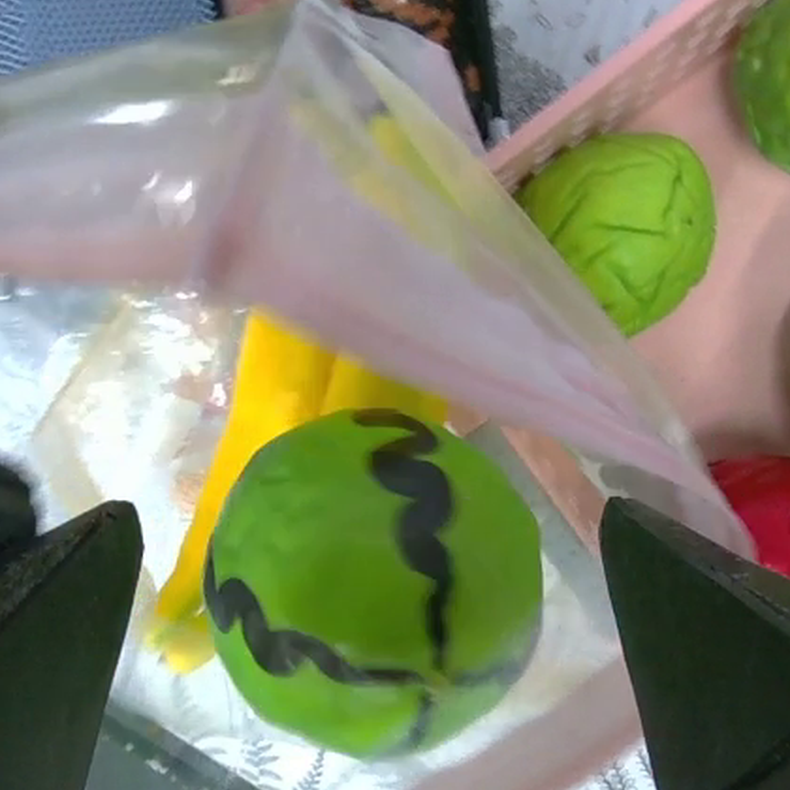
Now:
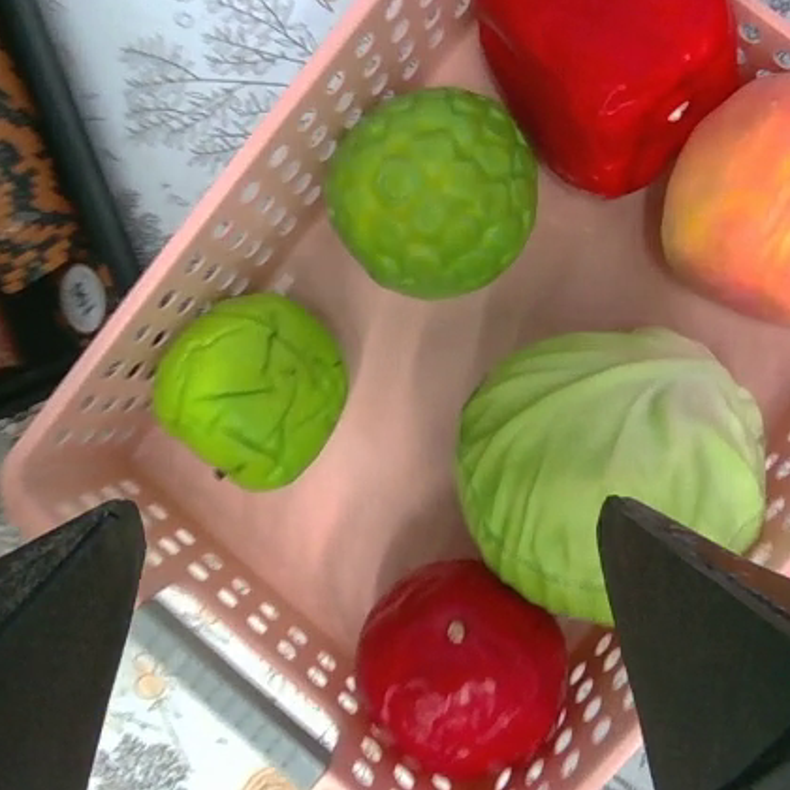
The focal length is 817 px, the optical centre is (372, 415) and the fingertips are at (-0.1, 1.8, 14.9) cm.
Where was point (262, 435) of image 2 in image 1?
[642, 279]
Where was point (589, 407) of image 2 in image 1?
out of view
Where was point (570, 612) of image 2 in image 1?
out of view
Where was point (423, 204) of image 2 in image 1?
out of view
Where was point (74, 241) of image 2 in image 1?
[450, 34]
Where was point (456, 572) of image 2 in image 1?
out of view
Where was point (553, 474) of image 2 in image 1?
out of view
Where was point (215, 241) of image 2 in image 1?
[651, 62]
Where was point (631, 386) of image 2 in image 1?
out of view
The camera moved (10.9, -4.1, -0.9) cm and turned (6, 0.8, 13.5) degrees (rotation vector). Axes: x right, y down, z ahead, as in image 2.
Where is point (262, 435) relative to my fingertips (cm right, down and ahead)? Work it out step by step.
Match in image 1: (642, 279)
Lens distortion: small
Without the rotation = (642, 279) rotated by (-6, -0.8, -13.5) degrees = (597, 309)
Shift in x = 597 - 262 = 335 px
Pixels from centre = 597 - 372 = 225 px
Depth = (focal length * move right - pixels from centre * move ahead) / shift = (817 * 10.9 - 225 * (-0.9)) / 335 = (8905.3 - (-202.5)) / 335 = 9107.8 / 335 = 27.2 cm
Right of the camera = (x - centre x) * depth / focal length = (262 - 372) * 27.2 / 817 = -3.7 cm
Down from the camera = (y - centre y) * depth / focal length = (435 - 415) * 27.2 / 817 = 0.7 cm
From the fingertips = (right, down, depth) - fingertips = (-3.7, 0.7, 27.2) - (-0.1, 1.8, 14.9) = (-3.6, -1.1, 12.3) cm
Between the fingers? no
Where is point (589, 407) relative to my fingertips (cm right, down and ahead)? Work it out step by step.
Match in image 1: out of view, so can't triangulate
Estimated depth: about 23.9 cm
Right of the camera = (x - centre x) * depth / focal length = (589 - 372) * 23.9 / 817 = 6.3 cm
Down from the camera = (y - centre y) * depth / focal length = (407 - 415) * 23.9 / 817 = -0.2 cm
From the fingertips = (right, down, depth) - fingertips = (6.3, -0.2, 23.9) - (-0.1, 1.8, 14.9) = (6.4, -2.0, 9.0) cm
Between the fingers? no
